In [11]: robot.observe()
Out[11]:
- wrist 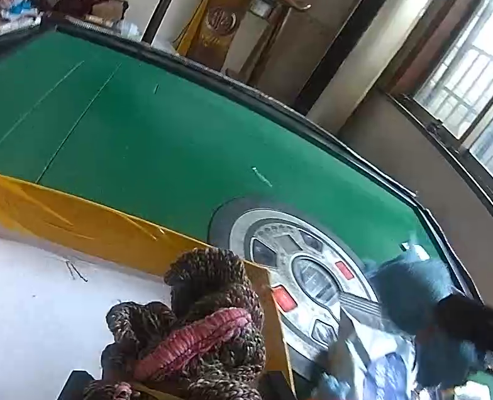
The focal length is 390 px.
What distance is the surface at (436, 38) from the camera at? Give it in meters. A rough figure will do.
1.9
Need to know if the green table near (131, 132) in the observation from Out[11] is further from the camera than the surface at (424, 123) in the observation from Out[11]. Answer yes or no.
no
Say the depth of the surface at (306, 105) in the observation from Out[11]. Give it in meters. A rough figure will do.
2.2
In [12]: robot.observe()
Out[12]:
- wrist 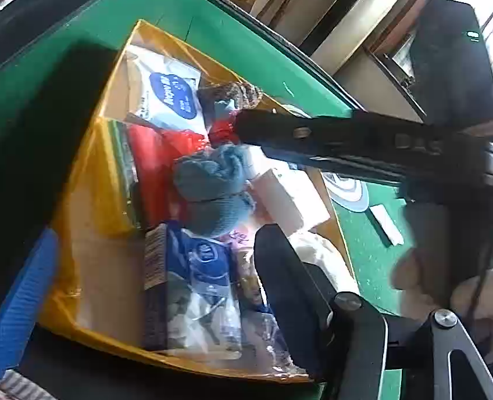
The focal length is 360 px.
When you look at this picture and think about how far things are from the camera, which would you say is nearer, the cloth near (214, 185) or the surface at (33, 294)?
surface at (33, 294)
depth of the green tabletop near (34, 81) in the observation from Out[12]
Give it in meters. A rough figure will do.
0.2
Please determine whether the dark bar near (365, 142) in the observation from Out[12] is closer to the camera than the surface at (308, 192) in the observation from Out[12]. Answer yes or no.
yes
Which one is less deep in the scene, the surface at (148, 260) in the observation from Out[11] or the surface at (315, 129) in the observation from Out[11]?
surface at (148, 260) in the observation from Out[11]
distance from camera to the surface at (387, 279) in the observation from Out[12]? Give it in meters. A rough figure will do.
0.4
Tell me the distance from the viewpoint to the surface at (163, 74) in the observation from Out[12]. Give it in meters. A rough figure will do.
0.3
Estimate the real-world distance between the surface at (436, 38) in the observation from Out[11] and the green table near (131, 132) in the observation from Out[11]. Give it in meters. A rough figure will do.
2.2
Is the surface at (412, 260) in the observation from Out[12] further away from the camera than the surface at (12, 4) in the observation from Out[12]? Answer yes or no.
no
